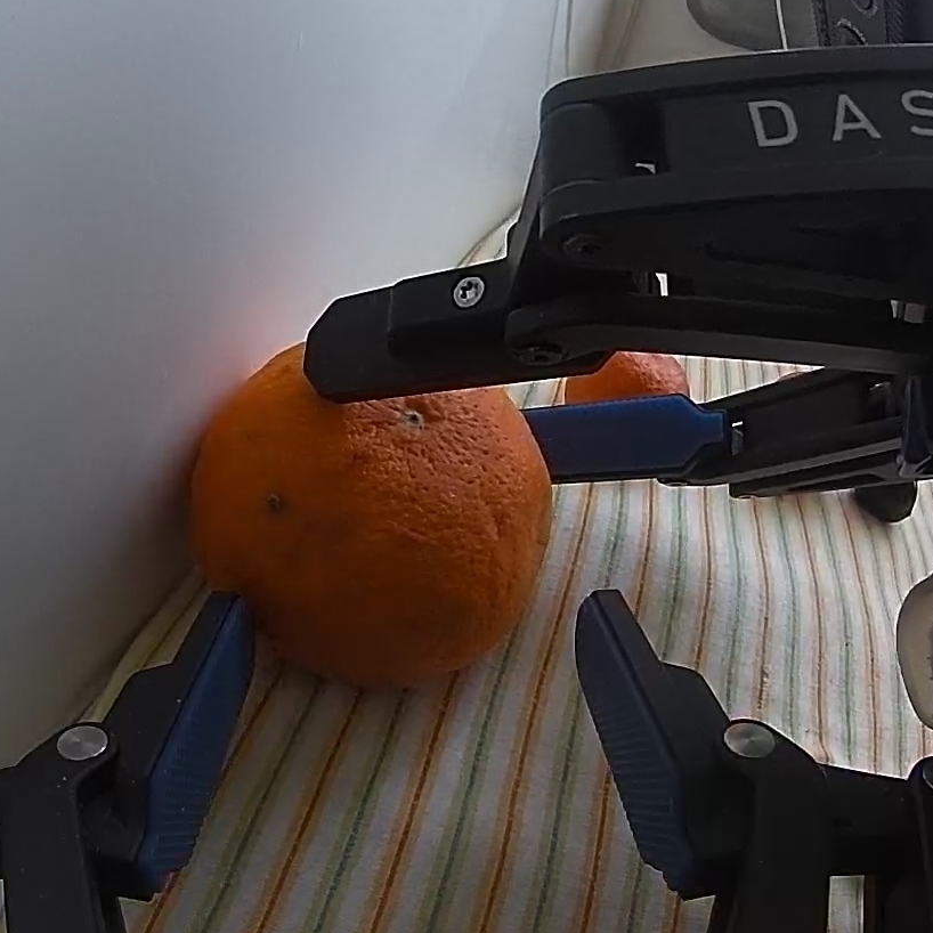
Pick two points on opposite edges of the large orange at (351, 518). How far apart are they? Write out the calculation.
Real size ≈ 7.2 cm
Endpoints: (192, 484), (539, 560)
Apparent size = √((539 − 192)² + (560 − 484)²) = 355 px
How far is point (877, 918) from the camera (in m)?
0.054
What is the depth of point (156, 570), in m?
0.145
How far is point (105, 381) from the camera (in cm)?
10.4
